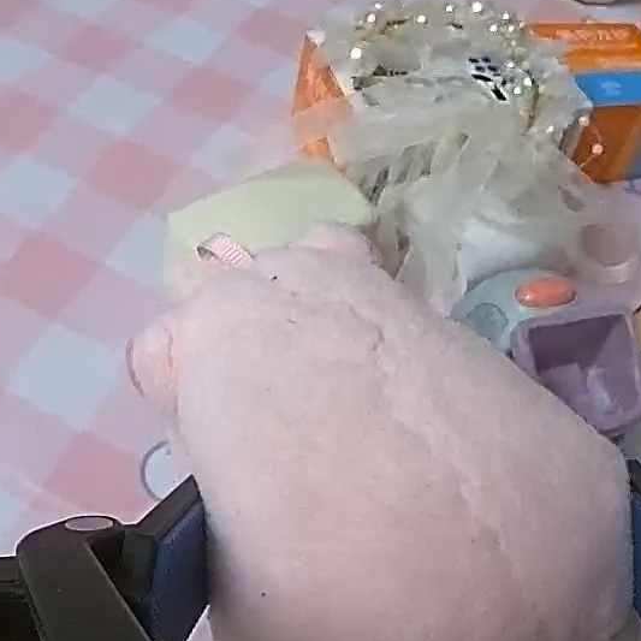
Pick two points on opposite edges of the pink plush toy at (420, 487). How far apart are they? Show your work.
Physical span ≈ 6.0 cm
Endpoints: (210, 551), (596, 434)
Span in pixels = √((596 - 210)² + (551 - 434)²) = 403 px
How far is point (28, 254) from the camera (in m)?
0.262
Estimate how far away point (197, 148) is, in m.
0.311
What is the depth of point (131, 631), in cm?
7.6
